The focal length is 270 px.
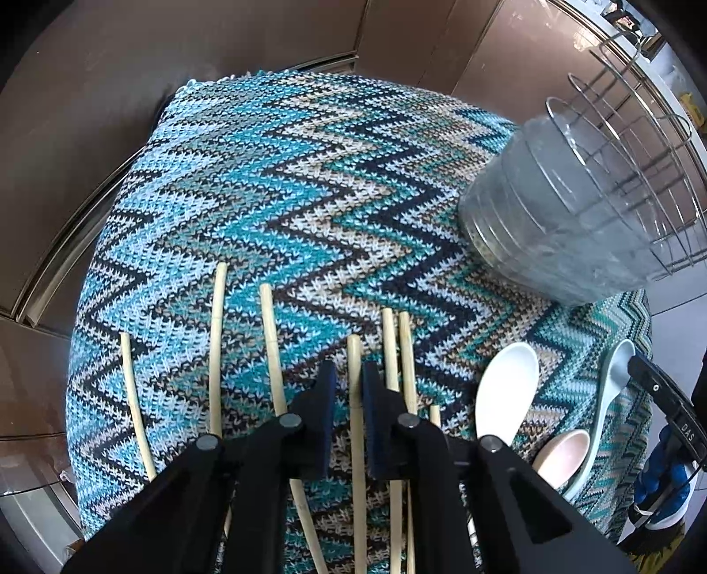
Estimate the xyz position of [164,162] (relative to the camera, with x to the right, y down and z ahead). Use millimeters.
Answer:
(-129, -93, 138)

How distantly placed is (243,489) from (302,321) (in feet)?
0.28

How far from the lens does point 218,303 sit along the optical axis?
4.67 inches

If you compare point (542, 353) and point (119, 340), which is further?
point (542, 353)

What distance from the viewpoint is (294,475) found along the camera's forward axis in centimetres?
6.4

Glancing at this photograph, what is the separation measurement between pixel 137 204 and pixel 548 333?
0.935 feet

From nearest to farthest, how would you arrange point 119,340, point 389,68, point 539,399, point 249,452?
point 249,452 < point 119,340 < point 539,399 < point 389,68

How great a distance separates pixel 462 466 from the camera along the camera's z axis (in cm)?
6.5

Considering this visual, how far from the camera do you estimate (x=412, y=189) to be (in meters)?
0.16

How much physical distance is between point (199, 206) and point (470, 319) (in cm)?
16.6

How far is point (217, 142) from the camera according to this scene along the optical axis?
0.480 feet

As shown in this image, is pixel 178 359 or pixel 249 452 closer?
pixel 249 452

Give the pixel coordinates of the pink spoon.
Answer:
(564,455)

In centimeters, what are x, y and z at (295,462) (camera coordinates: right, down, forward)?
(-1.6, 4.7, 6.6)

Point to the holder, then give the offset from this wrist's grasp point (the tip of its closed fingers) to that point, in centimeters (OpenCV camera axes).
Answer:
(574,212), offset (9.4, -7.0, -5.1)

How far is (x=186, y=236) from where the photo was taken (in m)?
0.13

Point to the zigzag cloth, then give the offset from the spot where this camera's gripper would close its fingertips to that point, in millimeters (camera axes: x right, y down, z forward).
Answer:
(309, 186), offset (-23, -99, 16)

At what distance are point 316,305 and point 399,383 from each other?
5.5cm

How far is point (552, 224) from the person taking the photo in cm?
9.4

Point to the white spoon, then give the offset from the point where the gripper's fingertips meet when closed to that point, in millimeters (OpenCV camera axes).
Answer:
[506, 392], offset (82, 15, -12)

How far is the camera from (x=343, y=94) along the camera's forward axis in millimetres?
176
